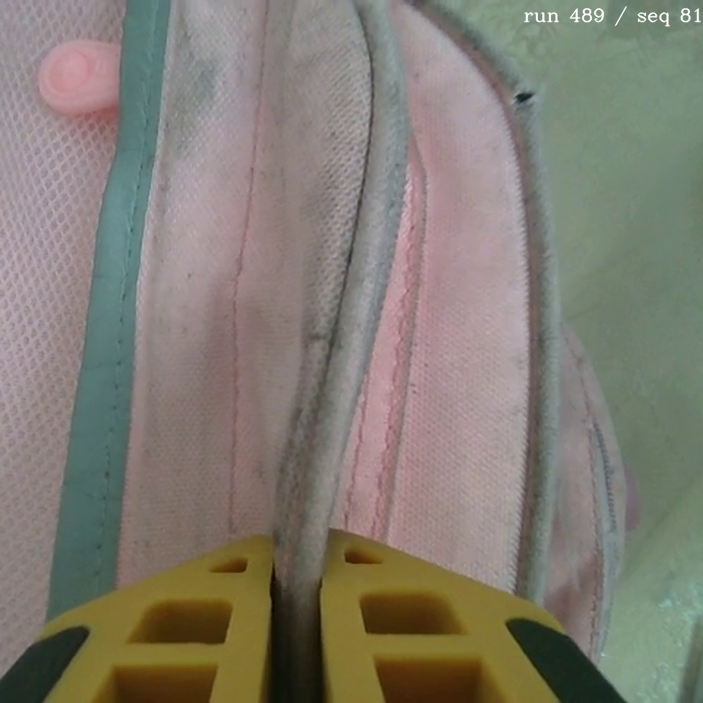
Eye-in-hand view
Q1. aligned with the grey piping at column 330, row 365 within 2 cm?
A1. no

